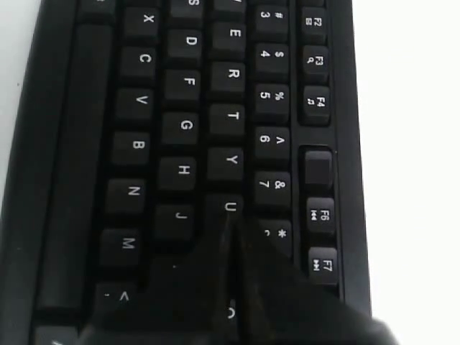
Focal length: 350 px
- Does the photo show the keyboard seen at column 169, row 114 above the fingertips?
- yes
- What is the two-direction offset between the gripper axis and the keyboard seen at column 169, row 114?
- 2.5 centimeters left, 4.0 centimeters up
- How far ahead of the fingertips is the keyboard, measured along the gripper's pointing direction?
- 4.1 centimeters
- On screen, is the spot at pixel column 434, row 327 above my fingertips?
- no
